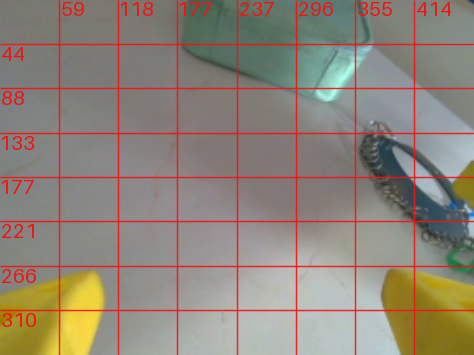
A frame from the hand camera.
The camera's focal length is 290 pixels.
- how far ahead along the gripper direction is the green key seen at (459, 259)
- approximately 18.1 centimeters
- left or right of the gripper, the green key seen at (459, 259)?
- right
